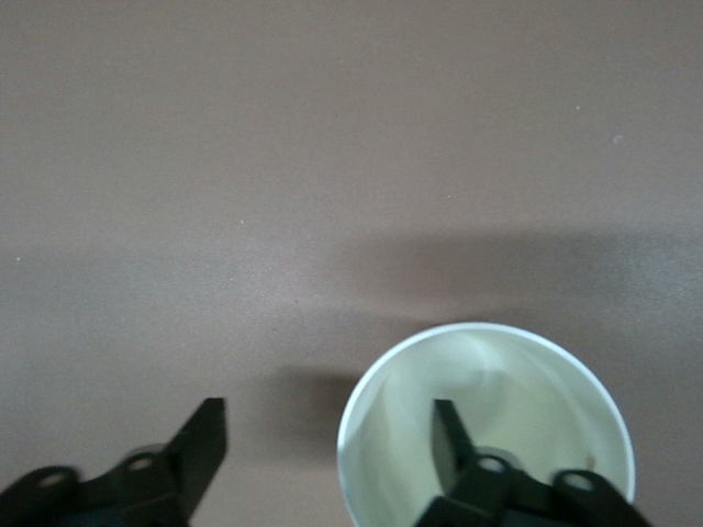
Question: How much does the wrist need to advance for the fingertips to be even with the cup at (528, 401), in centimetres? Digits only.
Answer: 1.2

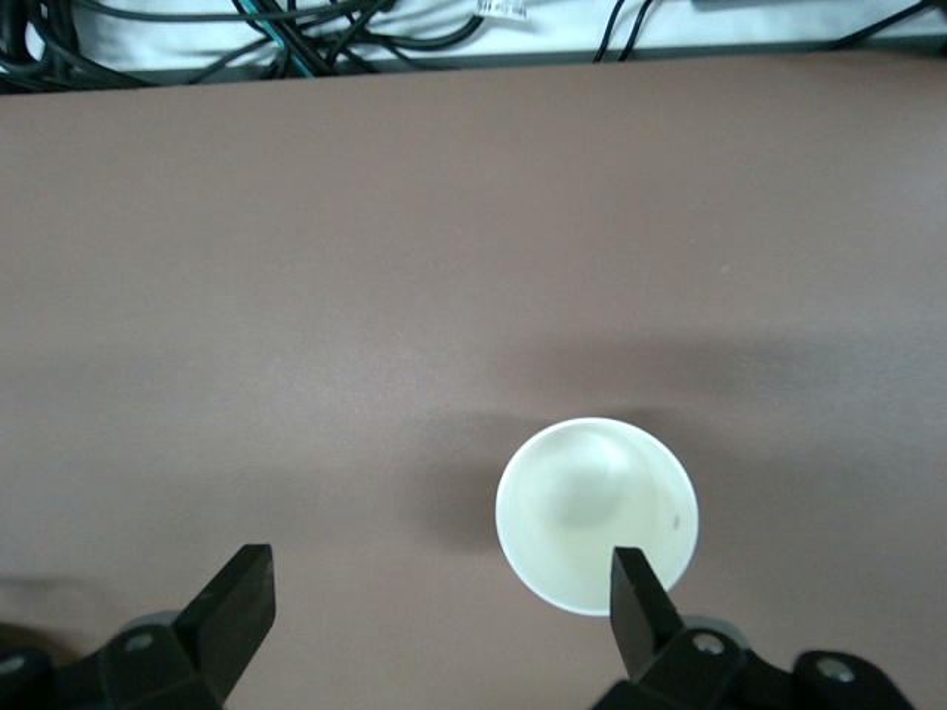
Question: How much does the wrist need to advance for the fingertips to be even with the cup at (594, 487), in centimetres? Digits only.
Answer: 13.6

